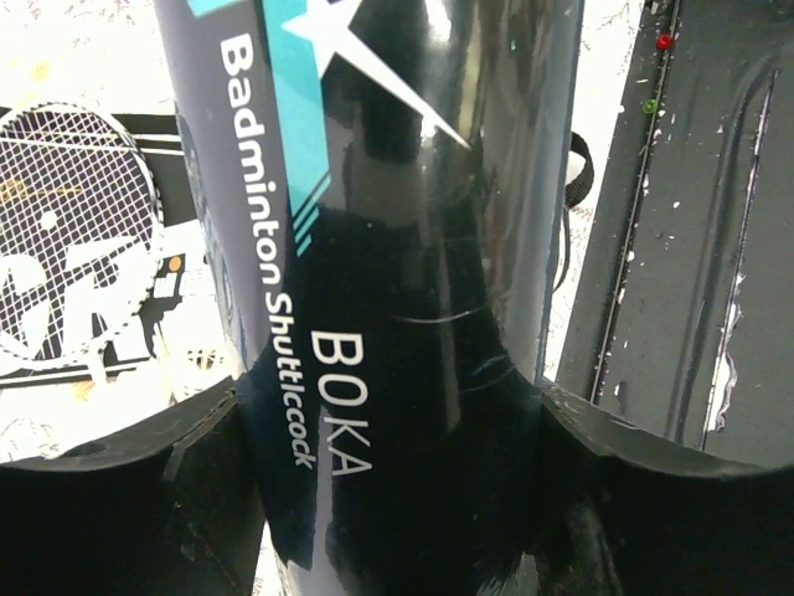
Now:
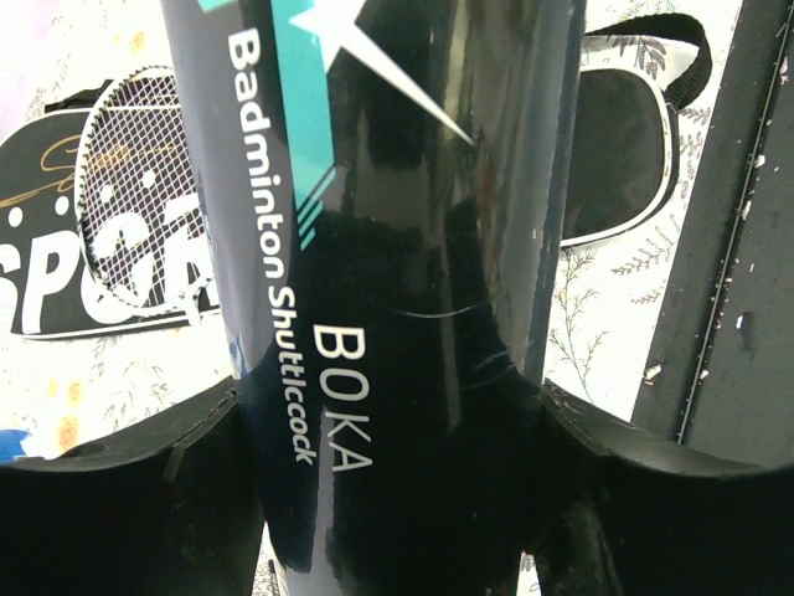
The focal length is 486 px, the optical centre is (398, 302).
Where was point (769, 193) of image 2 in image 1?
[637, 283]
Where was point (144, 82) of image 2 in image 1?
[48, 117]
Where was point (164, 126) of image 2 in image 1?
[71, 166]
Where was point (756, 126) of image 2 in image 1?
[626, 225]
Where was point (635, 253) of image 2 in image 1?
hidden
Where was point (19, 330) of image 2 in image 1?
out of view
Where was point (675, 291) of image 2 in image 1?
[567, 360]
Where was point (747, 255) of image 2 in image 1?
[622, 333]
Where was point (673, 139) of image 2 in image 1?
[565, 231]
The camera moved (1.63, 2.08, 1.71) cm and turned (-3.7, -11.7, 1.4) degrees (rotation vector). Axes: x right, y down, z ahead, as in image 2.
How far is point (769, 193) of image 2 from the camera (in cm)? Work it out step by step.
Same point in image 1: (637, 283)
Lens distortion: small
Without the rotation = (637, 283) rotated by (3.7, 11.7, -1.4) degrees = (777, 239)
Disparity in y = 239 - 193 = 46 px
Pixels from centre = 239 - 302 = -63 px
Depth = (focal length * move down - pixels from centre * move ahead) / disparity = (486 * 2.08 - (-63) * 1.71) / 46 = (1010.88 - (-107.73)) / 46 = 1118.61 / 46 = 24.3 cm
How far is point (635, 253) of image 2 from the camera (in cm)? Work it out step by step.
Same point in image 1: hidden, so can't triangulate
Depth ~ 26.7 cm
